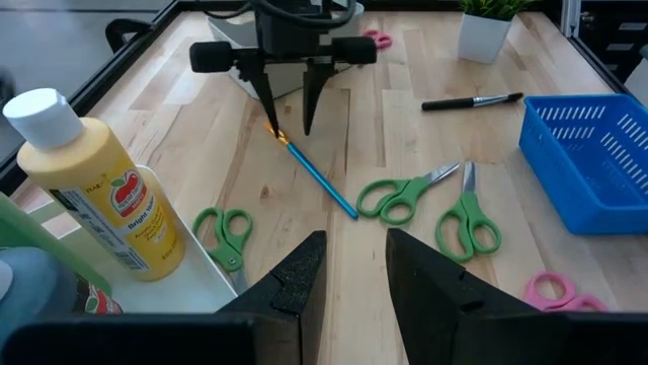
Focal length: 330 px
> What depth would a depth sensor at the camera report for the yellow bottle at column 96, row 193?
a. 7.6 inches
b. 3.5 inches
a.
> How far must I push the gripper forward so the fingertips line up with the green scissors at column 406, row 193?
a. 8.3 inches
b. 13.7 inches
a.
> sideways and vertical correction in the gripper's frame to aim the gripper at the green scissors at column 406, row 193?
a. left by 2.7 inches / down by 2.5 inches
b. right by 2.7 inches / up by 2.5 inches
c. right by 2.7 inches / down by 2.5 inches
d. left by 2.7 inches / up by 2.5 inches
c.
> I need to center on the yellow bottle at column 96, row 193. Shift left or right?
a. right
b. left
b.
